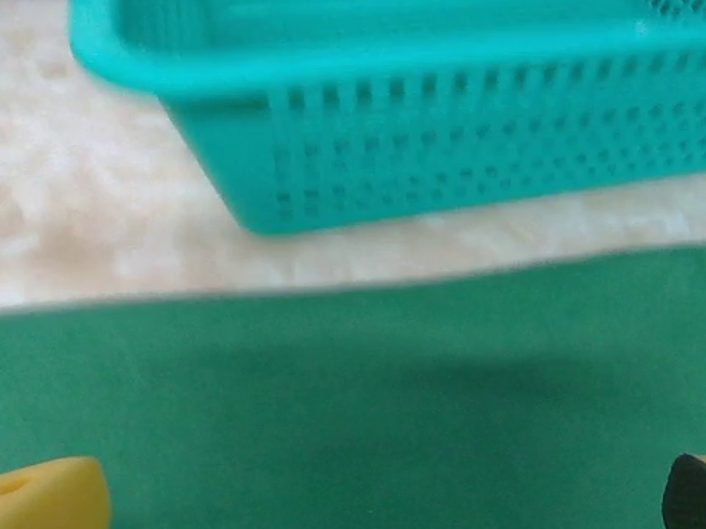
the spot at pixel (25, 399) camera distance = 21cm
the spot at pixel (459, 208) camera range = 26cm
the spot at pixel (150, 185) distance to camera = 28cm
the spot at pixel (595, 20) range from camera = 39cm
